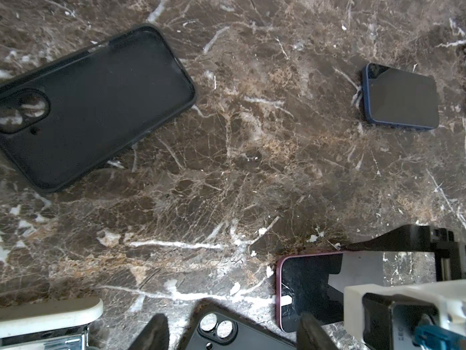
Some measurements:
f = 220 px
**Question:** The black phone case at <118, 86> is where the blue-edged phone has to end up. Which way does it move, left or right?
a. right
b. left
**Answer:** b

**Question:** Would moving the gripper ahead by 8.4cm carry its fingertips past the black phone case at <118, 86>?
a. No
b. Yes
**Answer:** a

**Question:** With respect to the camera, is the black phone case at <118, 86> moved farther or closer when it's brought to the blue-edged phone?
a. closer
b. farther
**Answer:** b

